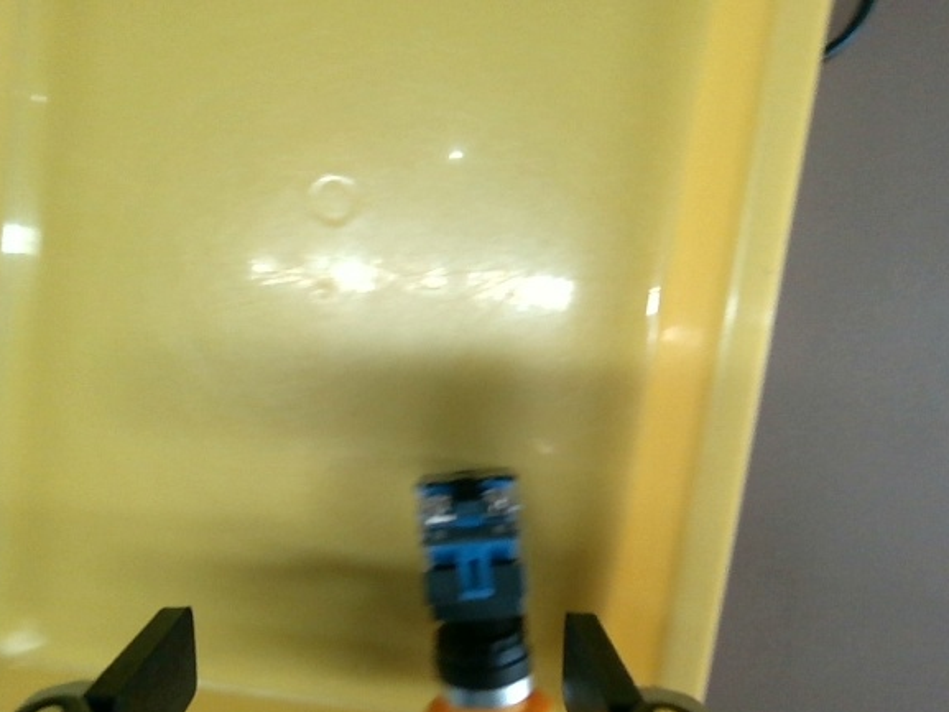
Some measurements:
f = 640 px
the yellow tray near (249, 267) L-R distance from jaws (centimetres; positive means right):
-4.7
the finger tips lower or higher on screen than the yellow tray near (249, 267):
lower
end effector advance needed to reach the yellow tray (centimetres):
5.6
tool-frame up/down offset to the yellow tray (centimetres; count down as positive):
-9.7
